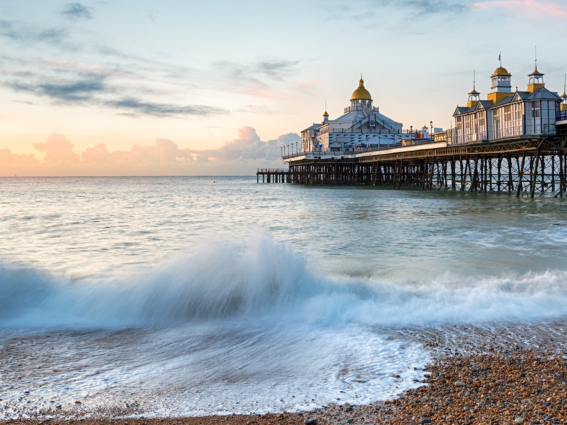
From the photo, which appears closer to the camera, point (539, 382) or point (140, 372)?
point (539, 382)

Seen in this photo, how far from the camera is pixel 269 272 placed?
12068mm

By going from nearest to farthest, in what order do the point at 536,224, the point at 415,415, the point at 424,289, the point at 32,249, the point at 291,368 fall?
the point at 415,415 → the point at 291,368 → the point at 424,289 → the point at 32,249 → the point at 536,224

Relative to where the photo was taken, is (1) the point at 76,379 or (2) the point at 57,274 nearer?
(1) the point at 76,379

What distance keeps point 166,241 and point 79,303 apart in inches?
529

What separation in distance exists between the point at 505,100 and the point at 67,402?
49.5m

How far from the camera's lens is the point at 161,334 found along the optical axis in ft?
32.1

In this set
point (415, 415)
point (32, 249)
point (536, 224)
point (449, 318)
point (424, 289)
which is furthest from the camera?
point (536, 224)

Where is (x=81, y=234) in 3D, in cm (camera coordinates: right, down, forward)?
(-891, 103, 2918)

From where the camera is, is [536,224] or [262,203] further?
[262,203]

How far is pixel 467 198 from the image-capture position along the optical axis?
5683cm

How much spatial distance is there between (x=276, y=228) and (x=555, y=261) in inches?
725

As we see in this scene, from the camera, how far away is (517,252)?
18966 millimetres

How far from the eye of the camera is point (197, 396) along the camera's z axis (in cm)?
681

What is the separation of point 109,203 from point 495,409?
6026 cm

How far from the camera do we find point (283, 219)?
1570 inches

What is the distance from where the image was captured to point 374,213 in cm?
4139

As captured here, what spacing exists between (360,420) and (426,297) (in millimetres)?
6508

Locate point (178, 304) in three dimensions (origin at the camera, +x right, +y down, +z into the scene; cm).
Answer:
(-178, 167, 1115)

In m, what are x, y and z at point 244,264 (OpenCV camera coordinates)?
(-0.68, 1.07, 12.28)

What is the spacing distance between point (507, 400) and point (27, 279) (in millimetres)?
10427

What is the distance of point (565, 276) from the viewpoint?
13.0 meters

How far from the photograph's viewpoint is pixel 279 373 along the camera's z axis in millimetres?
7424
